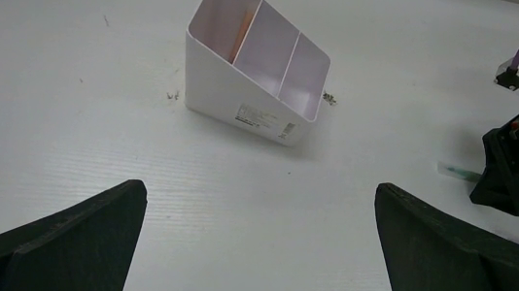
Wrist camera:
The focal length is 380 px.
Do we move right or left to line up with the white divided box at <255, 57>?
left
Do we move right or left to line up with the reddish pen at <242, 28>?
left
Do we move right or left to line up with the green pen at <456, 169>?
right
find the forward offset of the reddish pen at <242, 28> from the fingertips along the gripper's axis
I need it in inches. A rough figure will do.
11 in
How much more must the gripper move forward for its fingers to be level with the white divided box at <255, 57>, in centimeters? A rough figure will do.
30 cm
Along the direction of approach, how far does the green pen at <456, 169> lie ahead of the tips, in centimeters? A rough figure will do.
21 cm
